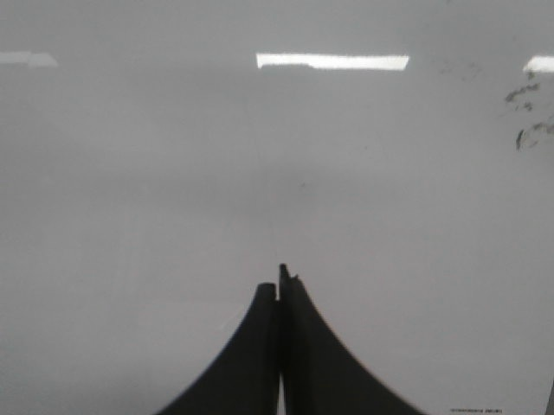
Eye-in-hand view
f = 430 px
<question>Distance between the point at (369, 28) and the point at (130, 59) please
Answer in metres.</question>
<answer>roughly 0.174 m</answer>
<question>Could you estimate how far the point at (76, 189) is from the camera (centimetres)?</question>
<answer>Its depth is about 34.3 cm.</answer>
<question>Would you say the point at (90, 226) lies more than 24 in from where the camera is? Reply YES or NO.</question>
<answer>NO.</answer>
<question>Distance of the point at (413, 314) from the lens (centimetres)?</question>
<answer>Looks like 36.2 cm.</answer>
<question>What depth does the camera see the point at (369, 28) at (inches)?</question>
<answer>11.9 in or so.</answer>
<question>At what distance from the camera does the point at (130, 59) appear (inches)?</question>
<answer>The camera is 12.4 in from the point at (130, 59).</answer>
